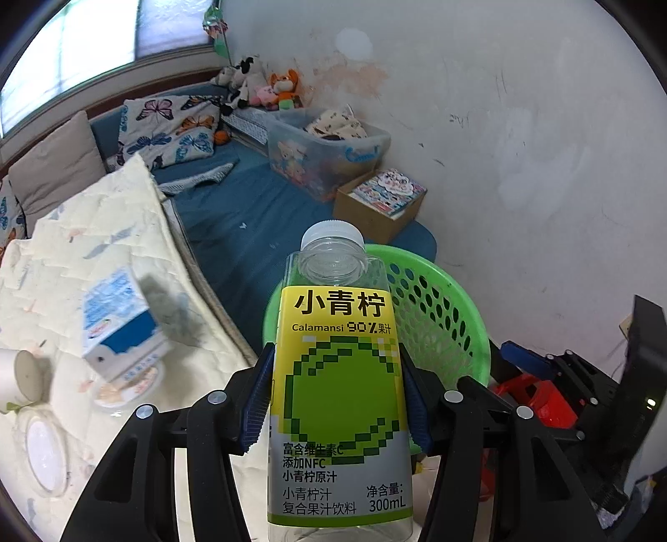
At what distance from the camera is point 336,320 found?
0.347 feet

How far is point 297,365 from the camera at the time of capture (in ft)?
0.307

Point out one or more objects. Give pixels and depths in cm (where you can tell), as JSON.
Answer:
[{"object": "blue-white carton", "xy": [121, 321], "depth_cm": 12.2}, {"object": "green mesh basket", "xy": [450, 317]}, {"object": "round lid", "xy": [42, 450]}, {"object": "quilted bed", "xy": [96, 250]}, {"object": "paper cup", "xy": [21, 375]}, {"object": "empty clear juice bottle", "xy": [338, 400]}]

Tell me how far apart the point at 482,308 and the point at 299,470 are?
0.964 meters

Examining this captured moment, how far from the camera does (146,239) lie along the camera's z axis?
0.844 feet

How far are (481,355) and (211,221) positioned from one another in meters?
0.793

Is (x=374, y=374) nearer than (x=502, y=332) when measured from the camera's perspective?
Yes

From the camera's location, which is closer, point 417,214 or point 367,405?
point 367,405

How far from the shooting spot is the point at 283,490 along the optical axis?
6.4 cm

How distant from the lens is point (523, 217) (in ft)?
1.952

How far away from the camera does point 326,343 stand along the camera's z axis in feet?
0.325

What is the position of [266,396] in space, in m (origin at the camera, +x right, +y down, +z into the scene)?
(-0.026, 0.045, 0.092)

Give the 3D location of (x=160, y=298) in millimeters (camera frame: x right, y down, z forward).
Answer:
(-169, 15, 211)

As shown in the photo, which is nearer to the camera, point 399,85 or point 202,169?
point 399,85

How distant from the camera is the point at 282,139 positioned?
32.41 inches

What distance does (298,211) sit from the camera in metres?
0.812

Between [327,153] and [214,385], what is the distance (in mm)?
734

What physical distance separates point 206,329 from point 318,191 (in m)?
0.735
